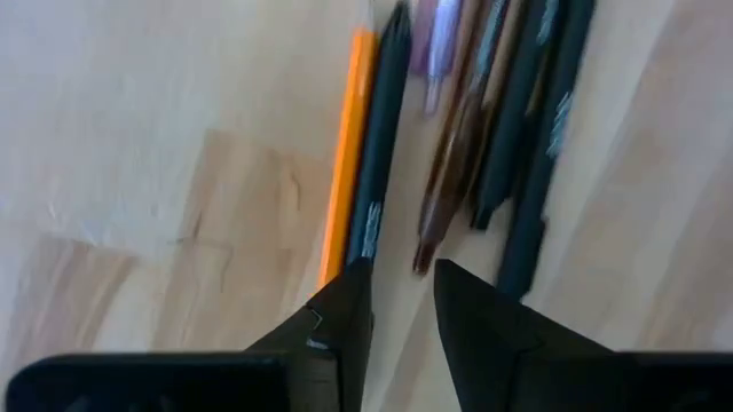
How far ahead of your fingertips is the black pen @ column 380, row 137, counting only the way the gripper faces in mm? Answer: 26 mm.
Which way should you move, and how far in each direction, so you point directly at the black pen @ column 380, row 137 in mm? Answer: 7 mm to the left and 36 mm up.
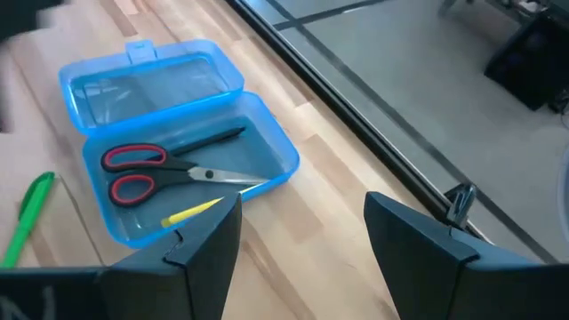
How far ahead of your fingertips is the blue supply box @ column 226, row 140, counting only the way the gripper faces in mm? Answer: 274 mm.
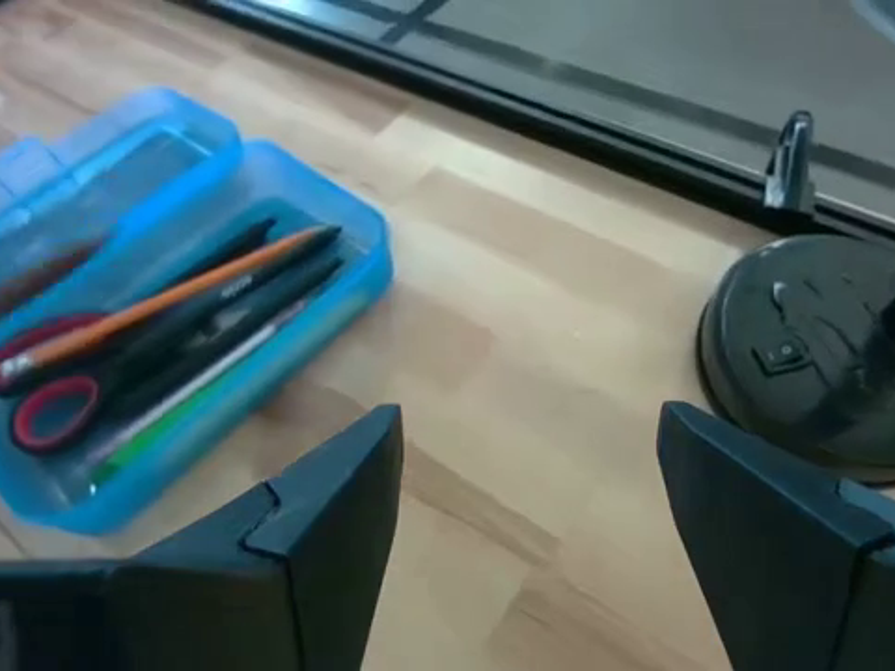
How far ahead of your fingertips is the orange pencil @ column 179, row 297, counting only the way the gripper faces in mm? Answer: 222 mm.
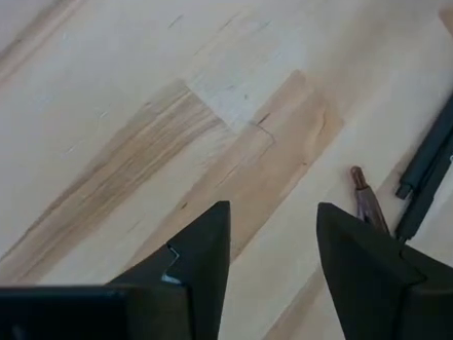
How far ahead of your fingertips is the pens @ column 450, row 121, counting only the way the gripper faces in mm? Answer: 111 mm.
